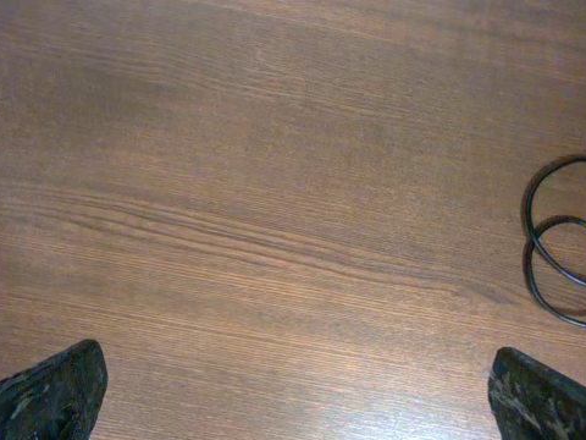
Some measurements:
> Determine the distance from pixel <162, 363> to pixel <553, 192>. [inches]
17.3
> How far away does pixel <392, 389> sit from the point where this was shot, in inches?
14.2
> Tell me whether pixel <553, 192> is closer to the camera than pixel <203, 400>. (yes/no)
no
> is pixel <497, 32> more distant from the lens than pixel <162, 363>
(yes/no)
yes
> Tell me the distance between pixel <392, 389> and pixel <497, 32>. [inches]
17.0
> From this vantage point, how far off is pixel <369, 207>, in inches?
15.9
